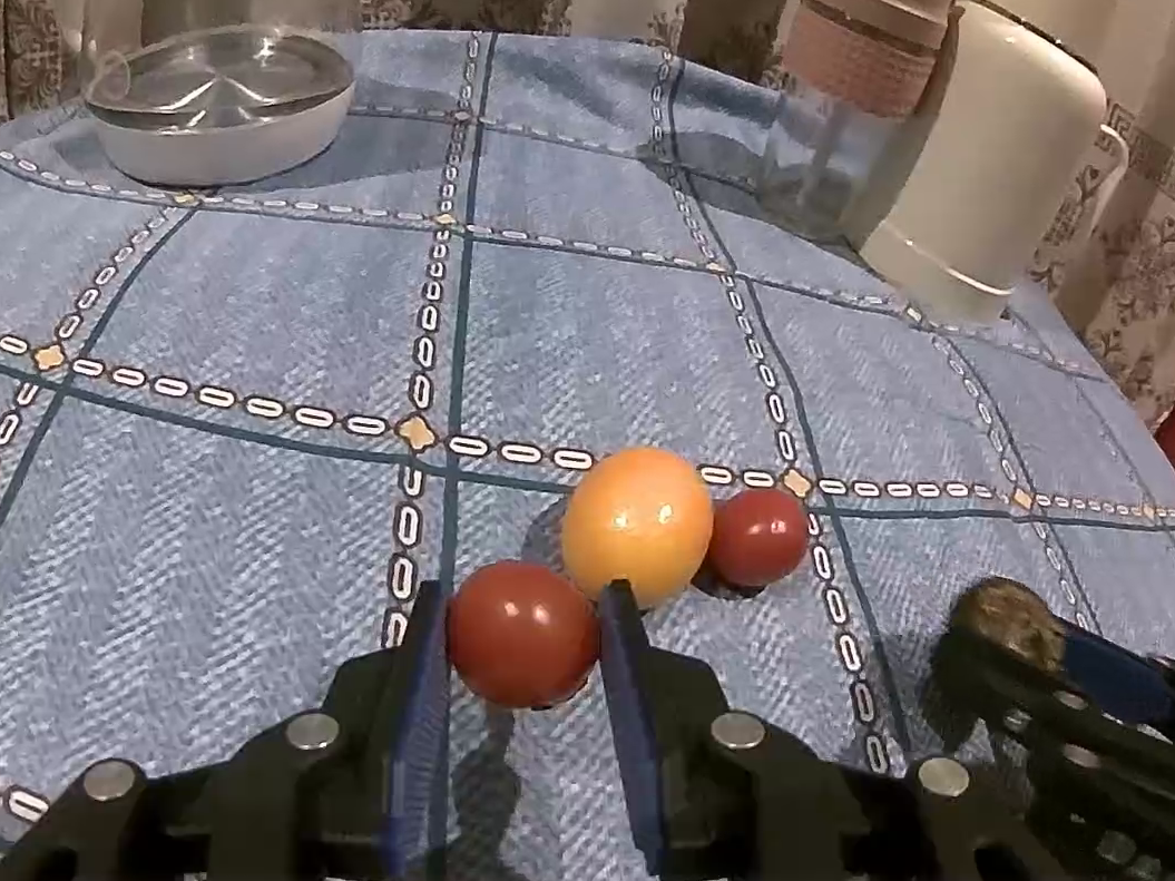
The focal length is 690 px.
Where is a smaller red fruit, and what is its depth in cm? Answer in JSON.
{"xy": [757, 535], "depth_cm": 17.6}
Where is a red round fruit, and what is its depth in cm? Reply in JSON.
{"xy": [521, 638], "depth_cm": 11.1}
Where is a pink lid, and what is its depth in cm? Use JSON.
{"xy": [855, 81], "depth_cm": 30.0}
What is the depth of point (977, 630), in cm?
14.3
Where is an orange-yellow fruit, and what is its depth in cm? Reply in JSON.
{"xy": [635, 521], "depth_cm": 16.0}
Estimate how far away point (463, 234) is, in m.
0.29
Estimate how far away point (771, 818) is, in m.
0.06
